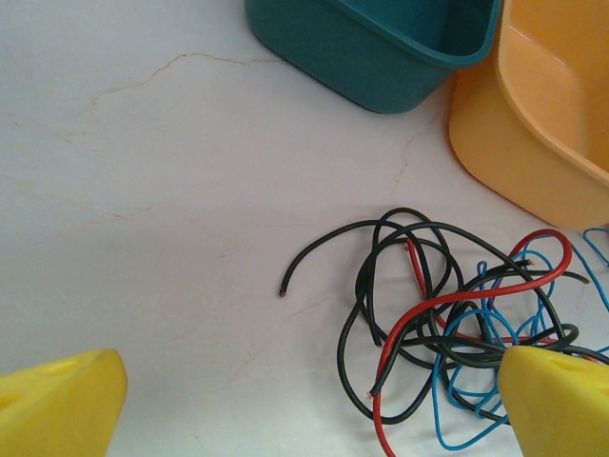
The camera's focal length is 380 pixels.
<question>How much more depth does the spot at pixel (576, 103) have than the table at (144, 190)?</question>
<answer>My estimate is 18.3 cm.</answer>
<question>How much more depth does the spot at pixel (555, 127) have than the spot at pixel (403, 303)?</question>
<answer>My estimate is 12.7 cm.</answer>
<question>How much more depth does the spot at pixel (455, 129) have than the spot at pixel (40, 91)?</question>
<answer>My estimate is 8.3 cm.</answer>
